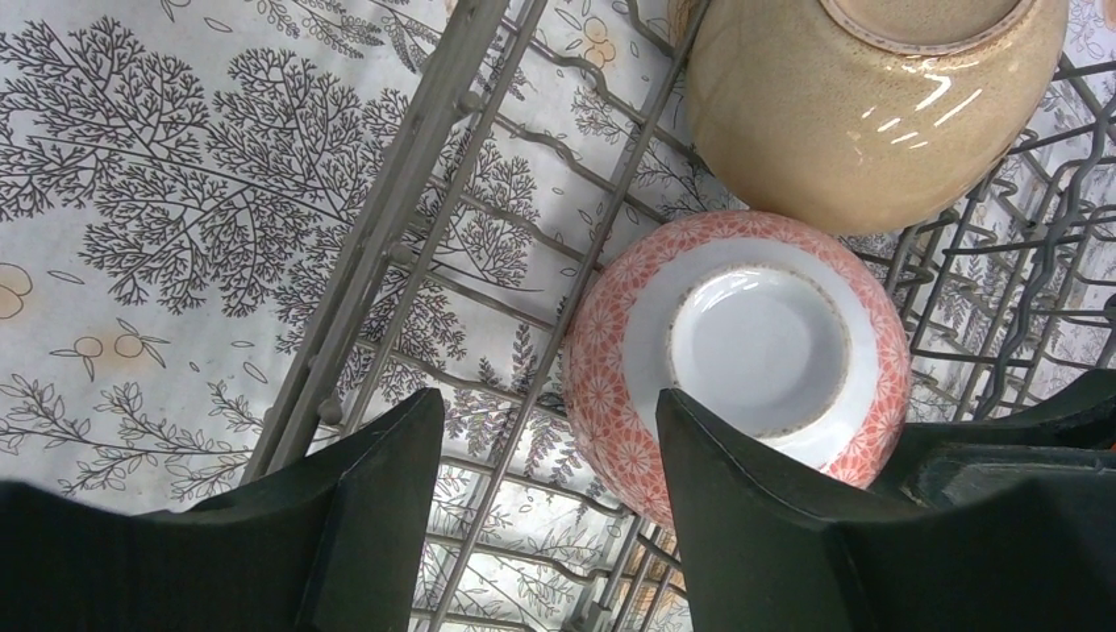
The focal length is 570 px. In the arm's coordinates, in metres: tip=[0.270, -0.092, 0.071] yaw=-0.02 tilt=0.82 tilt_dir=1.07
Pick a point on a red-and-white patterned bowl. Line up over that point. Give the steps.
Red-and-white patterned bowl: pixel (737, 312)
Going straight down, the gripper lands at: (477, 347)
Gap right in the picture ≈ 0.048 m
Gap up in the picture ≈ 0.021 m
Picture right, in the arm's axes = (cos(yaw), sin(yaw)) = (cos(-0.02), sin(-0.02)) = (1.000, -0.020)
Picture up, in the arm's axes = (-sin(yaw), cos(yaw)) = (0.020, 1.000)
Move = gap right × picture right + gap up × picture up = 0.048 × (1.000, -0.020) + 0.021 × (0.020, 1.000) = (0.048, 0.020) m
Goal = tip + move = (0.270, -0.092) + (0.048, 0.020) = (0.318, -0.072) m
Length of the move = √(0.048² + 0.020²) = 0.052 m
Already lined up (within 0.02 m)? 0.052 ≥ 0.02, so no
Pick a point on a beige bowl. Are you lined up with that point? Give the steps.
Beige bowl: pixel (862, 99)
Going straight down, the gripper lands at: (477, 347)
Gap right in the picture ≈ 0.084 m
Gap up in the picture ≈ 0.079 m
Picture right, in the arm's axes = (cos(yaw), sin(yaw)) = (cos(-0.02), sin(-0.02)) = (1.000, -0.020)
Picture up, in the arm's axes = (-sin(yaw), cos(yaw)) = (0.020, 1.000)
Move = gap right × picture right + gap up × picture up = 0.084 × (1.000, -0.020) + 0.079 × (0.020, 1.000) = (0.086, 0.077) m
Goal = tip + move = (0.270, -0.092) + (0.086, 0.077) = (0.356, -0.015) m
Length of the move = √(0.086² + 0.077²) = 0.115 m
Lined up (within 0.02 m)? 0.115 ≥ 0.02, so no
